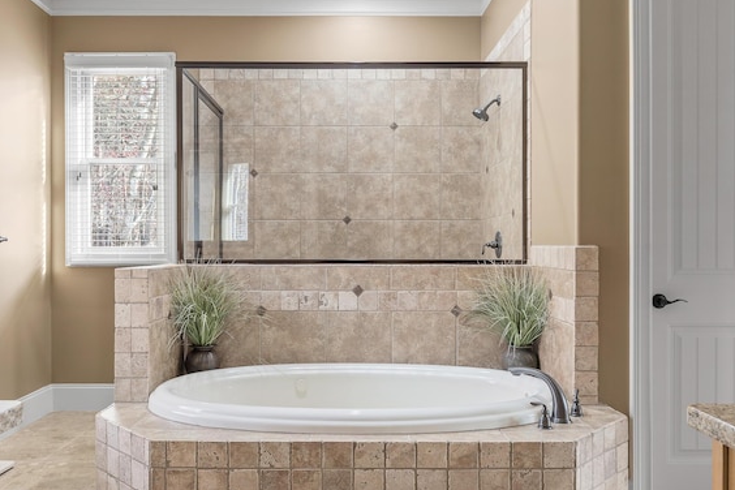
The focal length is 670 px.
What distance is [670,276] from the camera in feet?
8.22

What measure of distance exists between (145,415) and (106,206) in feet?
7.30

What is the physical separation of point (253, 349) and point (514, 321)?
1.21 m

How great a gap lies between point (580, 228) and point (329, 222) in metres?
1.21

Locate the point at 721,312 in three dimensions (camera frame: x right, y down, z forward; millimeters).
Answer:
(1320, 251, 2511)

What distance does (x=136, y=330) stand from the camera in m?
2.59

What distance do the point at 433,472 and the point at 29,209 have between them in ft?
9.99

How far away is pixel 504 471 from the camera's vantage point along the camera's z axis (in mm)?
2059

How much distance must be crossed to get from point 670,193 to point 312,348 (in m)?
1.66

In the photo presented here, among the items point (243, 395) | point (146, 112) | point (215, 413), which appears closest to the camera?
point (215, 413)

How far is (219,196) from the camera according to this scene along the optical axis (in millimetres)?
3229

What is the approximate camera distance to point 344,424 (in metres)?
2.10

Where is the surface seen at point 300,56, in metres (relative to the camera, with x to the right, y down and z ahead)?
(-0.43, -1.20, 4.25)

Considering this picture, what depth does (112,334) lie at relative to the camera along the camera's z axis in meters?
4.21

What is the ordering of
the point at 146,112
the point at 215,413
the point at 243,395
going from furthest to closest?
the point at 146,112 → the point at 243,395 → the point at 215,413

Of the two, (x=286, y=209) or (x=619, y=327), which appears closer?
(x=619, y=327)

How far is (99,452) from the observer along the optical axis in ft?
7.55

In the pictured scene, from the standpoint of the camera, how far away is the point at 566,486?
6.78ft

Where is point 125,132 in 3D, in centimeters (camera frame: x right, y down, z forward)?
(-154, -72, 422)

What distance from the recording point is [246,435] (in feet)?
6.85

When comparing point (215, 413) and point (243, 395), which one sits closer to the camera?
point (215, 413)

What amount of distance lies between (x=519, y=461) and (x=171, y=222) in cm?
287

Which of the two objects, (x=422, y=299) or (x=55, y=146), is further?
(x=55, y=146)
